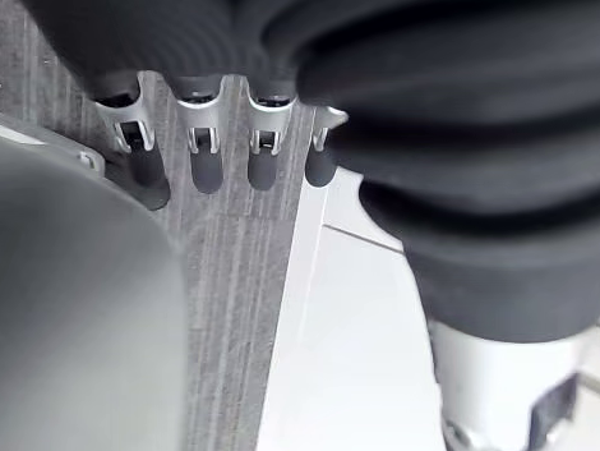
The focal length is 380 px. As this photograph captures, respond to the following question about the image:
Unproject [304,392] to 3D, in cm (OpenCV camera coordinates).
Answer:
(0.8, 30.7, 71.7)

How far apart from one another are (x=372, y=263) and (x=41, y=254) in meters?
0.472

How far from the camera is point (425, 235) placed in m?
0.064

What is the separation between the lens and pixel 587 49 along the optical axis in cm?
4.8

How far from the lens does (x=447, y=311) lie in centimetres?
6.9

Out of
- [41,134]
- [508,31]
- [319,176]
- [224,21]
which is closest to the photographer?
[508,31]

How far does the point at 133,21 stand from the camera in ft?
0.239

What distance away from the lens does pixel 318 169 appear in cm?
18.2

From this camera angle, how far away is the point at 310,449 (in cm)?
68.4

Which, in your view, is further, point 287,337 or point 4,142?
point 287,337

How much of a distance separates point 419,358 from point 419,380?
2.3 cm

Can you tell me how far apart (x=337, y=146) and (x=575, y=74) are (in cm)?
3.4

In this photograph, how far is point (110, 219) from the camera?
0.427 ft

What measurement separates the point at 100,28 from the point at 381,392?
1.698 ft

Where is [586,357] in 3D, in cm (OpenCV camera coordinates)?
(20.0, 9.1, 28.1)

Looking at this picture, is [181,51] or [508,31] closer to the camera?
[508,31]

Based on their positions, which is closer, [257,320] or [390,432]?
[390,432]

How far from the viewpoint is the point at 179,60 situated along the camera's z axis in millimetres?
84

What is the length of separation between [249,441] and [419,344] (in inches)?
18.86

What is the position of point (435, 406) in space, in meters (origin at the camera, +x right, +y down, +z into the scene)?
(0.143, 0.190, 0.417)

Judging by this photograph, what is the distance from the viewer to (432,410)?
0.423 meters

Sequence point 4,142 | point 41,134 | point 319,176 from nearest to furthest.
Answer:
point 4,142 < point 319,176 < point 41,134

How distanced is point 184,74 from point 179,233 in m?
0.528
